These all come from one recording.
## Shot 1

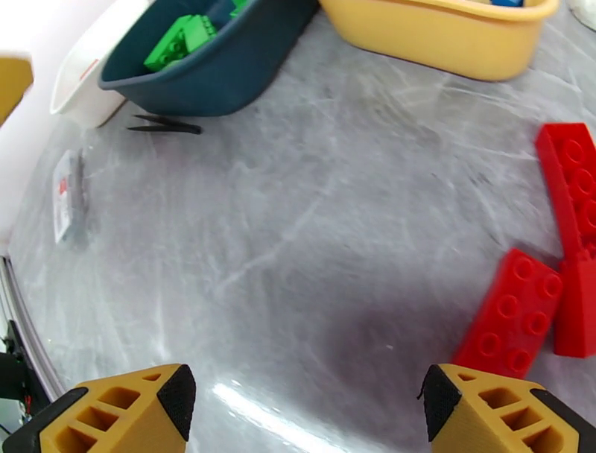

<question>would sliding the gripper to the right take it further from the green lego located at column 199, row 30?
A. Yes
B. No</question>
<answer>A</answer>
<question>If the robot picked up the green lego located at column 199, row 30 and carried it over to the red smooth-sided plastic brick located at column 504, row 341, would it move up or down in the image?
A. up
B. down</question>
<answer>B</answer>
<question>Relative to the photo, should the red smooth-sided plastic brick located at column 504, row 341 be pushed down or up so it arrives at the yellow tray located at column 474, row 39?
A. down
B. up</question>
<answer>B</answer>
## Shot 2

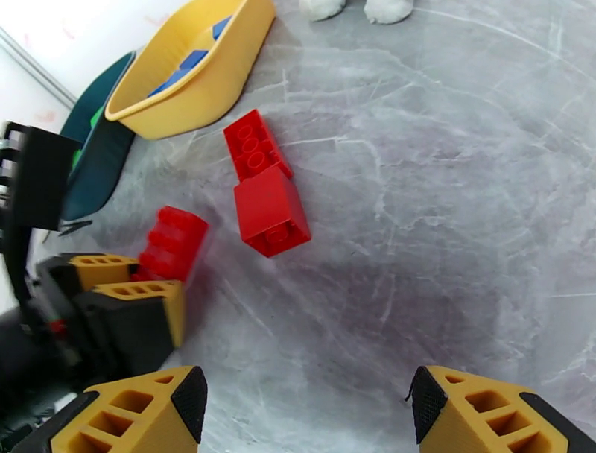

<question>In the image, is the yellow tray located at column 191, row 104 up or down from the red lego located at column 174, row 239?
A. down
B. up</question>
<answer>B</answer>
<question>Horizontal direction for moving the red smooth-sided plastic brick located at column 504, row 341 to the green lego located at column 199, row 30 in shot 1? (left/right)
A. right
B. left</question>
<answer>B</answer>
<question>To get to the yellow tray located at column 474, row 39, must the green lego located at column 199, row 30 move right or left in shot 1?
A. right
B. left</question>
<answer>A</answer>
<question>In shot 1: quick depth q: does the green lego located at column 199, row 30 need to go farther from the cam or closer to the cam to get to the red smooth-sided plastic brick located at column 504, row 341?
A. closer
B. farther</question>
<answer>A</answer>
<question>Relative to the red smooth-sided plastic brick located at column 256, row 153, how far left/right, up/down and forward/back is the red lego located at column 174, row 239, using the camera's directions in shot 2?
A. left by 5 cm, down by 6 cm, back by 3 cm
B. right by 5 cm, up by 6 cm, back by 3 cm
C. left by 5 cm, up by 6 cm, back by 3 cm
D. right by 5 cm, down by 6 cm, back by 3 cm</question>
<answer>A</answer>
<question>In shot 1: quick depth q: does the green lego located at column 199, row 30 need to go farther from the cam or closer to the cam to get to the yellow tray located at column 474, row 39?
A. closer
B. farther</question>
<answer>A</answer>
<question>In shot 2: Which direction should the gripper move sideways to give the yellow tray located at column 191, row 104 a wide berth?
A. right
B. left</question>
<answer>A</answer>
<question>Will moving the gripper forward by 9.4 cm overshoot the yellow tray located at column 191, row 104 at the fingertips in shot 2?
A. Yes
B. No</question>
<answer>B</answer>
